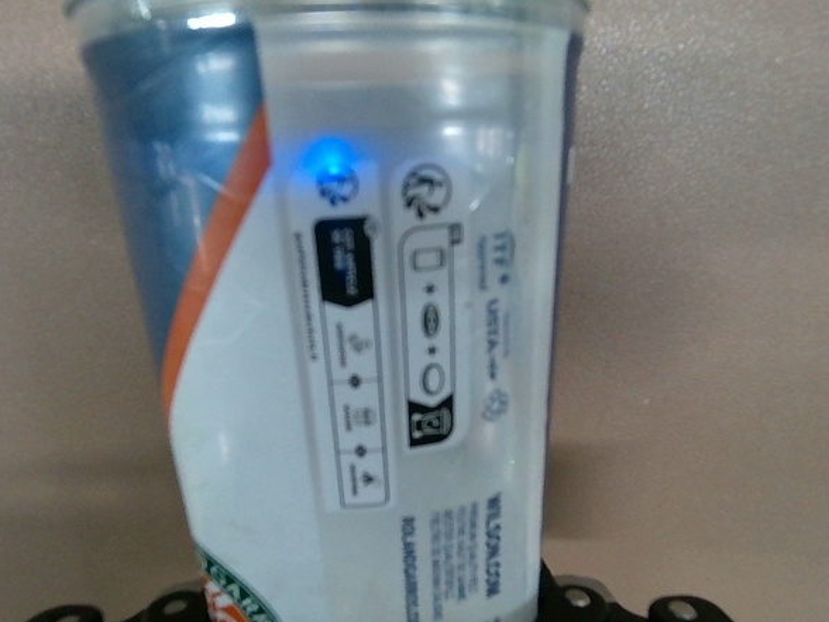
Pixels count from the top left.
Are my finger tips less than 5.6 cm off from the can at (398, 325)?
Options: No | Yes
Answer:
No
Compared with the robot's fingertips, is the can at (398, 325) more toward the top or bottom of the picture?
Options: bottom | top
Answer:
top
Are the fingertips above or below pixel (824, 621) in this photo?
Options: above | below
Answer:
above
